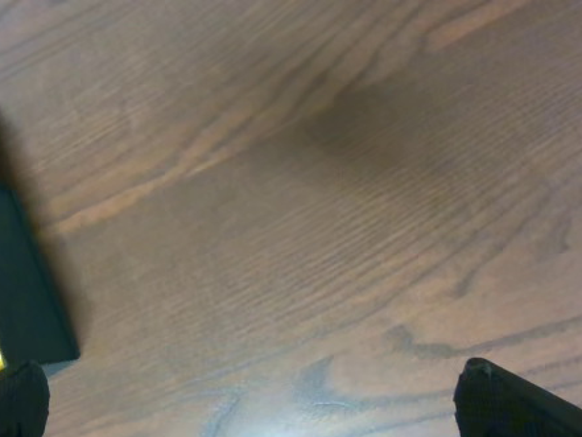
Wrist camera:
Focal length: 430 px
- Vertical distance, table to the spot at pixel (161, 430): 0.0 inches
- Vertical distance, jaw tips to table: 9.2 inches
